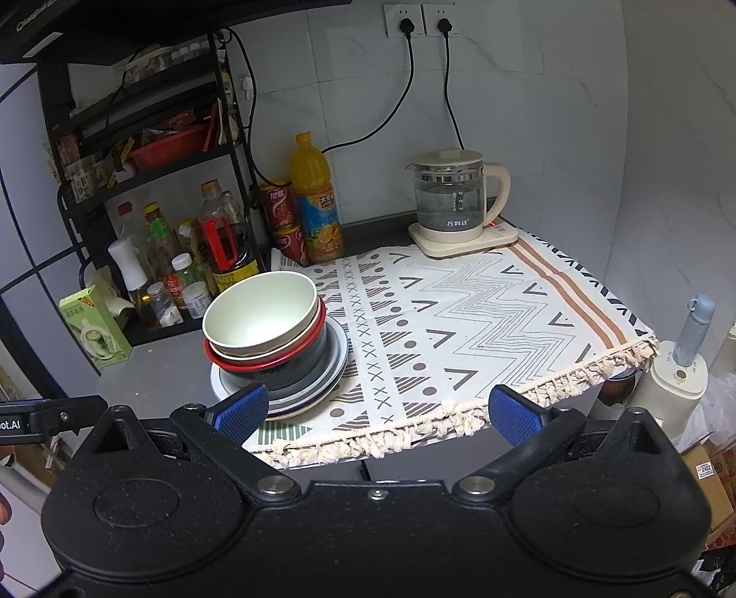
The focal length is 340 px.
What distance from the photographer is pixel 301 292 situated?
441mm

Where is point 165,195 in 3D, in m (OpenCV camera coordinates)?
(-0.468, -0.234, 0.626)

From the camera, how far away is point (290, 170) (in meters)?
0.63

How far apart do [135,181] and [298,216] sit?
0.35 meters

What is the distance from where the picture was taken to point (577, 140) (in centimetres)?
79.1

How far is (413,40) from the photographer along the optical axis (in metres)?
0.58

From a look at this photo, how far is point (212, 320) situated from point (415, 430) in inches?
11.28

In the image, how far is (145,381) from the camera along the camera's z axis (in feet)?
1.64

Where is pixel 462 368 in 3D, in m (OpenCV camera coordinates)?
(0.114, 0.089, 0.446)

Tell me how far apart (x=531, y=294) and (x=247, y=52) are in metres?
0.72

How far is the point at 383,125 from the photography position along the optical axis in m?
0.68

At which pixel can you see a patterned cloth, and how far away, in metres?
(460, 322), 0.517 metres

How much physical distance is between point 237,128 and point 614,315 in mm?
757

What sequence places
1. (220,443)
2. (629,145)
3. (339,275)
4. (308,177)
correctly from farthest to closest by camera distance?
(629,145)
(339,275)
(308,177)
(220,443)

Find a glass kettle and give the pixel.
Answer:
[453,197]

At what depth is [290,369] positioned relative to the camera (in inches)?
14.95

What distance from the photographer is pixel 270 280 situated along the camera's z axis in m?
0.46

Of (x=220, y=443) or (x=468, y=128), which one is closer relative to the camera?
(x=220, y=443)

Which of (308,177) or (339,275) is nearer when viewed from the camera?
(308,177)
